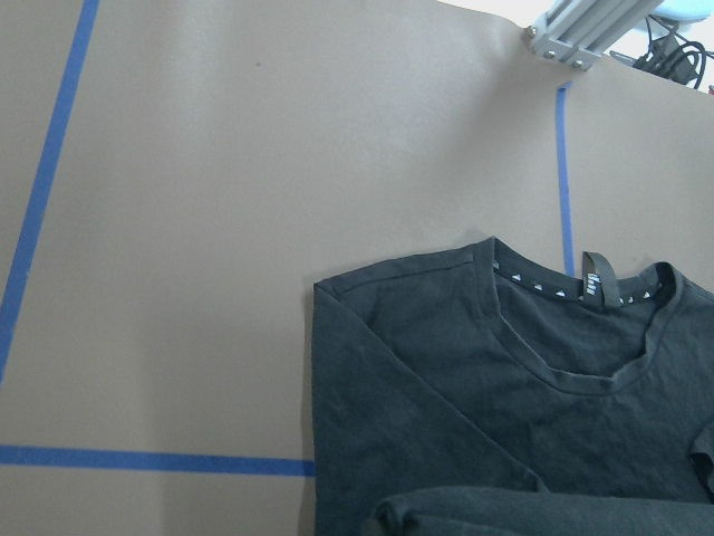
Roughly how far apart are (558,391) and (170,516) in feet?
0.940

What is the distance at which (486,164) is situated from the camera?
441 millimetres

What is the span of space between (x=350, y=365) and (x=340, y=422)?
0.123 feet

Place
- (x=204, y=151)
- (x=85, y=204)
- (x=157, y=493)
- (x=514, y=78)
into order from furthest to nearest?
(x=514, y=78)
(x=204, y=151)
(x=85, y=204)
(x=157, y=493)

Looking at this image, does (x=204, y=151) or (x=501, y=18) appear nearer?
(x=204, y=151)

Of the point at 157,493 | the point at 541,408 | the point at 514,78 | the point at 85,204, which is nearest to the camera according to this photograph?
the point at 157,493

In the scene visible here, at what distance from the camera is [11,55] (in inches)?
13.34

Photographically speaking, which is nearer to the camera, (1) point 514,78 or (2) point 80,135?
(2) point 80,135

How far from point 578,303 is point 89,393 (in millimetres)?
365

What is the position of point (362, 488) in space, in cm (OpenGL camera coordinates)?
(0.3, -13.9, -33.1)

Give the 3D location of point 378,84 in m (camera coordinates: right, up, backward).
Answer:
(0.017, 0.154, -0.427)

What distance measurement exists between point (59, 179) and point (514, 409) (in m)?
0.349

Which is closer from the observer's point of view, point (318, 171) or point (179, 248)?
point (179, 248)

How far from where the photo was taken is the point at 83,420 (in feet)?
0.974

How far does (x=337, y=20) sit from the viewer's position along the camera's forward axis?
1.414ft

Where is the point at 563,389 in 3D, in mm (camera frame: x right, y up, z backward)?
(160, -92, -403)

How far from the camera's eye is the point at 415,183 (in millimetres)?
413

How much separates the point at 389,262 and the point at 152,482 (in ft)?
0.688

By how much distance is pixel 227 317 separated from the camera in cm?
33.8

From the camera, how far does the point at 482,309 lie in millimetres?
398

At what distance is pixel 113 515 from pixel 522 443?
27.3 cm

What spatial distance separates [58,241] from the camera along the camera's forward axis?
31.8 cm

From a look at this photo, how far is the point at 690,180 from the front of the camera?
1.698 ft
